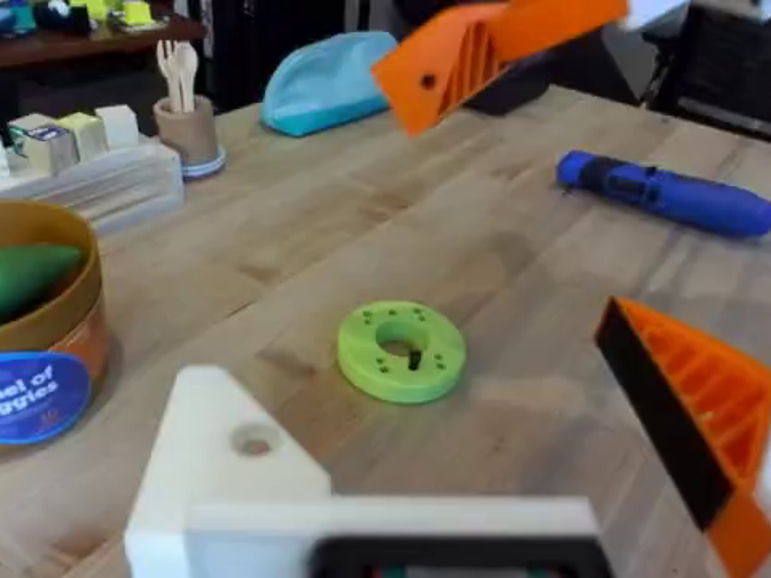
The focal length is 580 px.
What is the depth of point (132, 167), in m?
0.54
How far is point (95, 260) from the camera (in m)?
0.33
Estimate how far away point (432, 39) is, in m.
0.27
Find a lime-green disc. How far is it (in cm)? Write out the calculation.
Position in the image: (407, 374)
Edge pixels: (338, 353), (465, 353)
Apparent span = 465 - 338 = 127 px
True span ≈ 8.7 cm
Depth = focal length · true span / apparent span = 580 · 8.7 / 127 = 39.7 cm
